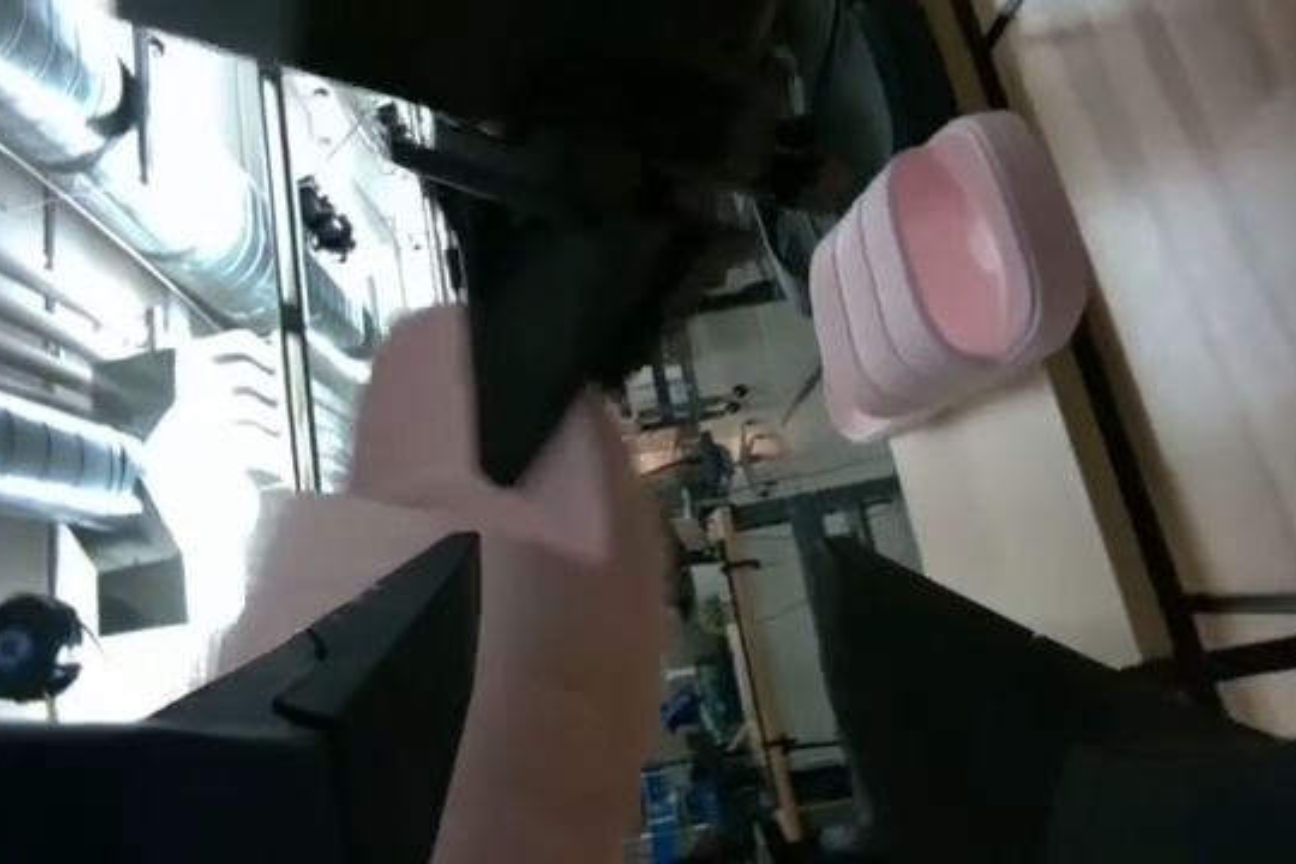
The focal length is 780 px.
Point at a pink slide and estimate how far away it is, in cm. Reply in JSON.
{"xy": [949, 279], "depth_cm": 29.4}
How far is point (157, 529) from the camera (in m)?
2.514
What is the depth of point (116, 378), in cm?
279.1
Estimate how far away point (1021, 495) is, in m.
0.337
